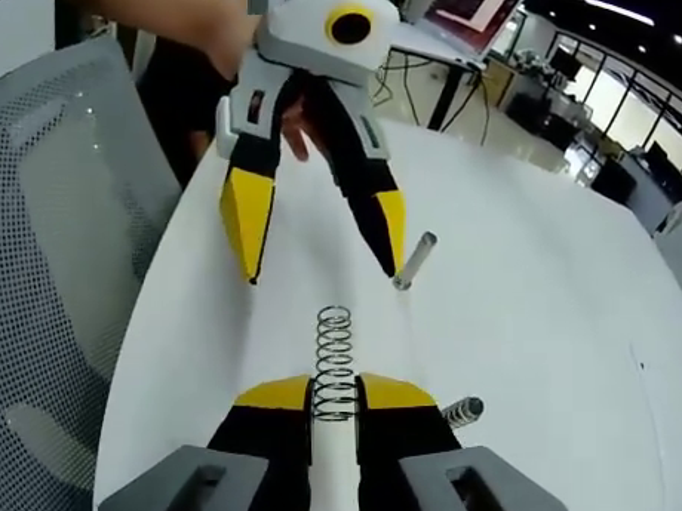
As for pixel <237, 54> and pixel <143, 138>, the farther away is pixel <143, 138>.
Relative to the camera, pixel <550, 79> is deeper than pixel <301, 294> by 316.5 centimeters.
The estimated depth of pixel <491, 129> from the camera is 326.8 centimeters.
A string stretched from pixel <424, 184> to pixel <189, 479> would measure 40.2 centimeters.
